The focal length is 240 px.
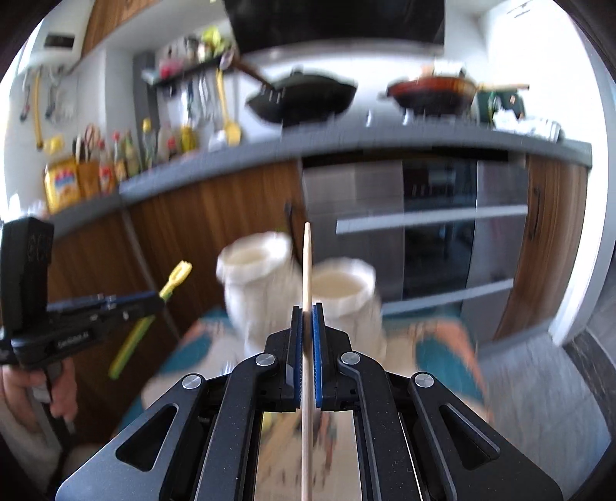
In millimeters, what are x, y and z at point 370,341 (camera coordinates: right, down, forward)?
(63, 88, 224)

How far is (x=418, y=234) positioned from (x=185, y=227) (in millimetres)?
528

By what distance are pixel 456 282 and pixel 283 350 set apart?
58.8 centimetres

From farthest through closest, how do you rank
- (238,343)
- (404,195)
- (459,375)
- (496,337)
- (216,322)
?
(496,337) > (404,195) > (216,322) > (238,343) > (459,375)

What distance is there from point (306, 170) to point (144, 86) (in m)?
1.040

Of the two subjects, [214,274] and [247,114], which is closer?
[214,274]

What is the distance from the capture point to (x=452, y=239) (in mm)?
478

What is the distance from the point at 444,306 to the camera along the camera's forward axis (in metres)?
0.508

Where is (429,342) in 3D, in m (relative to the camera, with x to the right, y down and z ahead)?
(0.160, 0.116, 0.269)

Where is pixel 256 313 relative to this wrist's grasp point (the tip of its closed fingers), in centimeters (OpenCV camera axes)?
(-5.3, 2.2, 9.7)

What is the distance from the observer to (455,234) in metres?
0.473

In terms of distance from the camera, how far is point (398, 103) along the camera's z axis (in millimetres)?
647

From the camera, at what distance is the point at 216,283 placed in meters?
0.557

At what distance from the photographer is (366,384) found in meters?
0.064

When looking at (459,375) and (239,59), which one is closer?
(459,375)

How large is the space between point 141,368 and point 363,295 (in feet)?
2.013

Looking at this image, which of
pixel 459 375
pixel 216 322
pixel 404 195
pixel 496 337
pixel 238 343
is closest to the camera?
pixel 459 375

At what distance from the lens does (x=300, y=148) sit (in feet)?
1.294

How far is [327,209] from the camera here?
1.535 feet

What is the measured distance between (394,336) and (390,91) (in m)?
0.750

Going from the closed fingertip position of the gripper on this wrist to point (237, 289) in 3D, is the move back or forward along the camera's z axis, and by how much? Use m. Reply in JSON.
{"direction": "forward", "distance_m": 0.094}

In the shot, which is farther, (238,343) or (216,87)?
(216,87)

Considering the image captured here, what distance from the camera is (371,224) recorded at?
0.433 meters

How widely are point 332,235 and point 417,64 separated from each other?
3.103 ft

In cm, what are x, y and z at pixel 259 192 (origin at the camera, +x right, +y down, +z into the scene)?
(-9.9, -12.4, 46.0)

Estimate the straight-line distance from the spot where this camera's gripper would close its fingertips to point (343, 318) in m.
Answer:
0.085

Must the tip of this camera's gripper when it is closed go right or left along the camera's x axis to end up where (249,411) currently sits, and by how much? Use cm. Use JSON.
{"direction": "left", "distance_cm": 1.7}
